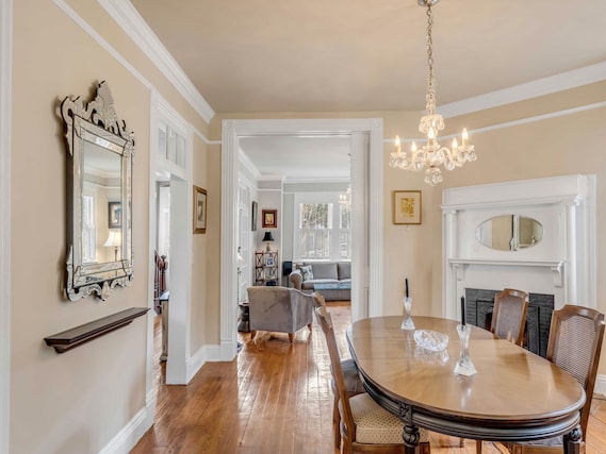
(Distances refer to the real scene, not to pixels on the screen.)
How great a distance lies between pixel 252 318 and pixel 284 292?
1.84ft

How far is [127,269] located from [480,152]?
3482 millimetres

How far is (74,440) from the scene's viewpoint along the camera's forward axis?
176cm

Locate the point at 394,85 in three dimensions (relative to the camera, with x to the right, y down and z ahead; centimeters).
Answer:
(88, -136, 330)

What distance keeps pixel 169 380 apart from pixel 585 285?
3874mm

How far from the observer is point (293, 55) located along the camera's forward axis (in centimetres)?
279

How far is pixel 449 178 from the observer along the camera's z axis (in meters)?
3.84

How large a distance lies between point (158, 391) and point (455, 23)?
3807 mm

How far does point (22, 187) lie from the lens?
1.47 meters

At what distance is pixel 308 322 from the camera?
15.9 feet

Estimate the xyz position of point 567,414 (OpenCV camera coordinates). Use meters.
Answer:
(0.97, 0.69, 1.25)

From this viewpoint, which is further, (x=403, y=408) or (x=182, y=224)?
(x=182, y=224)

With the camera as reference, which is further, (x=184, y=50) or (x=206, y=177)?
(x=206, y=177)

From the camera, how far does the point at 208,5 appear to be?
219cm

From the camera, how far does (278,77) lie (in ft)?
10.3

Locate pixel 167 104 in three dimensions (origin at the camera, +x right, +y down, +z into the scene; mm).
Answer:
(-1123, -1019, 2926)

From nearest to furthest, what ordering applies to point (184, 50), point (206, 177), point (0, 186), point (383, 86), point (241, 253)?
point (0, 186) < point (184, 50) < point (383, 86) < point (206, 177) < point (241, 253)

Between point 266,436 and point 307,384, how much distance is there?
91 centimetres

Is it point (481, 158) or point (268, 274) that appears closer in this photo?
point (481, 158)

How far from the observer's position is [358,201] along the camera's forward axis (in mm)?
4014

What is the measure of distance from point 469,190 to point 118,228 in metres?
3.28

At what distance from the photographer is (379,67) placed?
2962 mm

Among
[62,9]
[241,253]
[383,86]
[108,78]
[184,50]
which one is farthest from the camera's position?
[241,253]
